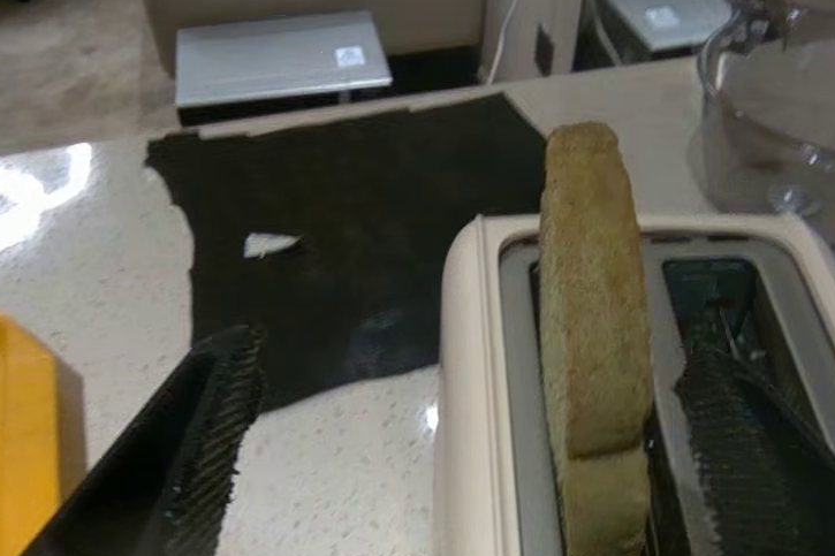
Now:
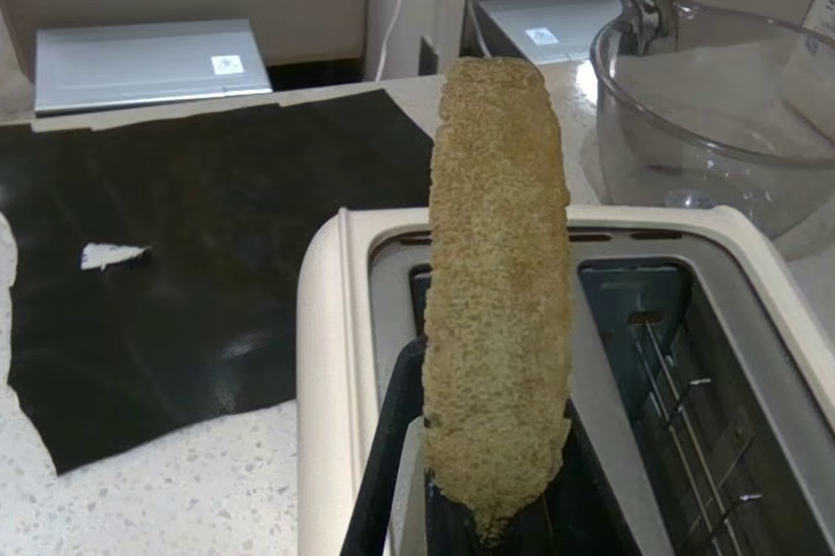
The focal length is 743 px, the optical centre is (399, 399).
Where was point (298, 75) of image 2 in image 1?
[417, 64]
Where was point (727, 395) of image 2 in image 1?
[776, 364]
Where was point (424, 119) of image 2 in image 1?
[540, 120]
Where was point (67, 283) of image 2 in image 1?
[235, 268]
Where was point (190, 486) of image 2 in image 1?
[337, 436]
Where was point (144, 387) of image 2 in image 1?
[299, 355]
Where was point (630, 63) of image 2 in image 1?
[740, 62]
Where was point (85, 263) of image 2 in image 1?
[248, 251]
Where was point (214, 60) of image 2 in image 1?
[338, 53]
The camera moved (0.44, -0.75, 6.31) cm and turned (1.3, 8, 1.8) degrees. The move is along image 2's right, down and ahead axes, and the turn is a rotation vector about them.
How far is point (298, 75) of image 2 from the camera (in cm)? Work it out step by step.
Same point in image 1: (417, 64)
Lens distortion: small
Without the rotation = (417, 64) rotated by (-1.3, -8, -1.8) degrees = (303, 83)
Parallax in y = 83 − 75 = 8 px, too small to triangulate
Estimated depth ≈ 194.5 cm
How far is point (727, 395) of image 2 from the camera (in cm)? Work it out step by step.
Same point in image 1: (776, 364)
Lens distortion: small
Without the rotation = (776, 364) rotated by (-1.3, -8, -1.8) degrees = (652, 373)
Parallax in x = 652 − 727 = -75 px
Pixels from centre = 652 − 399 = 253 px
Depth = (focal length × move right − pixels from centre × move ahead) / parallax = (743 × 0.44 − 253 × 6.31) / (-75) = (326.92 − 1596.43) / (-75) = -1269.51 / (-75) = 16.9 cm
